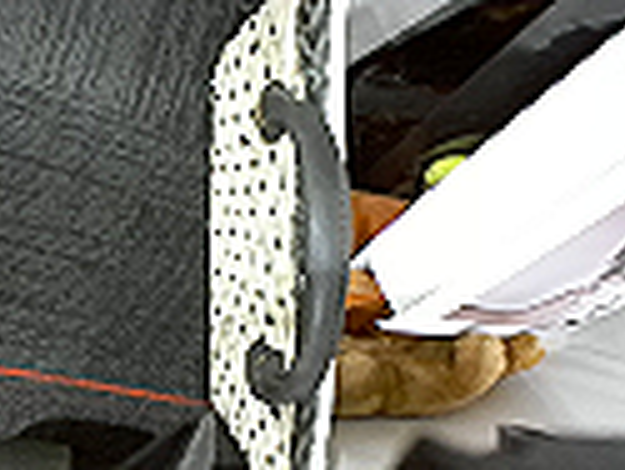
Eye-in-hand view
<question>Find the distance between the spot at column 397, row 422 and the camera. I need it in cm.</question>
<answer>Around 29.8 cm.</answer>
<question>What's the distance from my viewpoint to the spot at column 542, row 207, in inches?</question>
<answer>Approximately 8.3 in.</answer>
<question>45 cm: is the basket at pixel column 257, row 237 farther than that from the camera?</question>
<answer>no</answer>
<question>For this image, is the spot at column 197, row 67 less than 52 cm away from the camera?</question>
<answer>yes</answer>
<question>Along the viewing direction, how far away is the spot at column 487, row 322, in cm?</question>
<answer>I'd estimate 29.4 cm.</answer>
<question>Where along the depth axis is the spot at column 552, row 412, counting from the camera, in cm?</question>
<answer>Somewhere near 33.3 cm.</answer>
